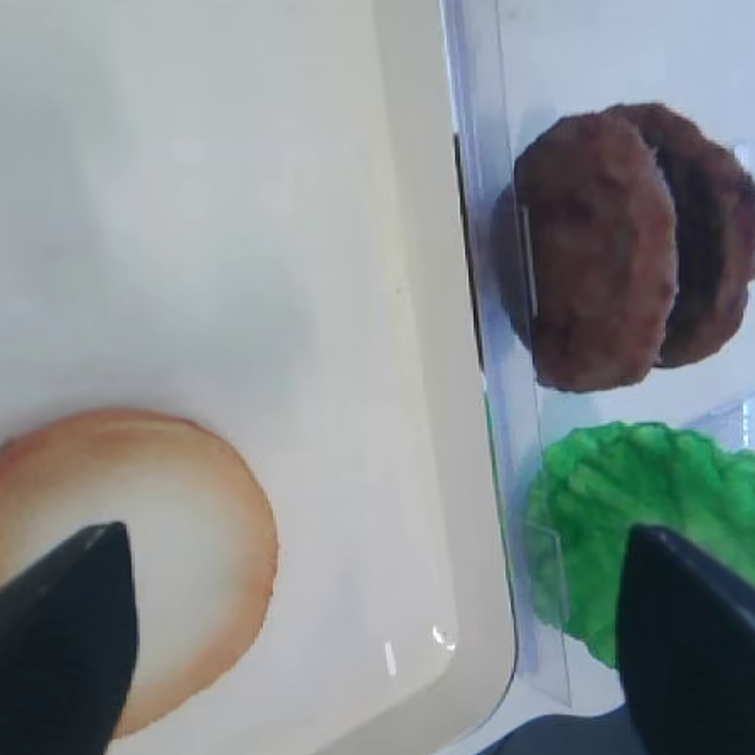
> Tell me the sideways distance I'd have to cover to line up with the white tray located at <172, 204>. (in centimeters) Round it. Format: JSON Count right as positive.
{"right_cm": -6}
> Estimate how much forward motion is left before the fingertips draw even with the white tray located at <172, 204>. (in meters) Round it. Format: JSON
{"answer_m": 0.14}
